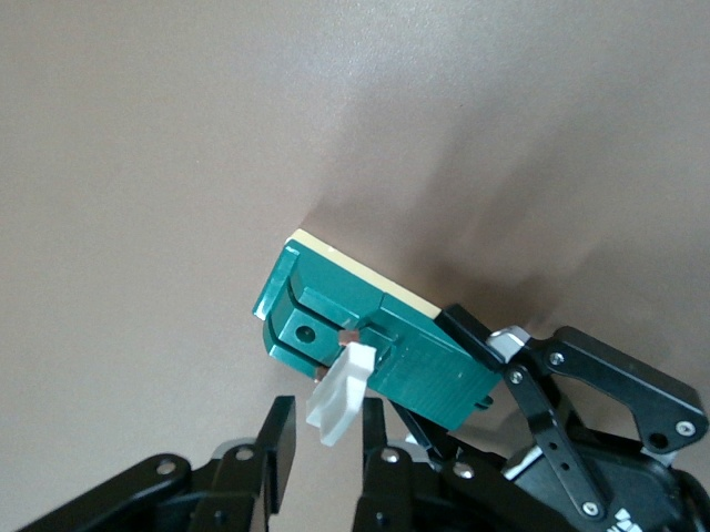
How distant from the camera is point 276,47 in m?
0.188

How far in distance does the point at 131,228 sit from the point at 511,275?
0.661 ft

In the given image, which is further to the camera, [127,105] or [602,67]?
[127,105]

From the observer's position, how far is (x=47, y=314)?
10.48 inches

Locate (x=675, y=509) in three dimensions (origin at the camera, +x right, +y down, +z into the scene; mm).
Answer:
(120, 92, 162)

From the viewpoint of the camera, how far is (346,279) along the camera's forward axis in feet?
0.643

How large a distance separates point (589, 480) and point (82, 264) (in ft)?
0.915

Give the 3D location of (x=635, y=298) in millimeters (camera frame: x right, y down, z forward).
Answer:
(131, 15, 200)

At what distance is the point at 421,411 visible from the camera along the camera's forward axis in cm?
20.9

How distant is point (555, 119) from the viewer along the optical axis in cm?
17.9

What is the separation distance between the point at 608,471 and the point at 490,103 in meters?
0.158

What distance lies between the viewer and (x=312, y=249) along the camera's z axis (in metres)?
0.202

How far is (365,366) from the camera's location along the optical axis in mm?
158

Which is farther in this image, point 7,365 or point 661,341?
point 7,365

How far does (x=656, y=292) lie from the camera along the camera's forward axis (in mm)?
198

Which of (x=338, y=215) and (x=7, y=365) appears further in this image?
(x=7, y=365)

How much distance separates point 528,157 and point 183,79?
0.532 ft

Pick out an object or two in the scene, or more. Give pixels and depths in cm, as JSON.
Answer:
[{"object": "switch", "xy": [366, 333], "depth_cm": 19.1}]
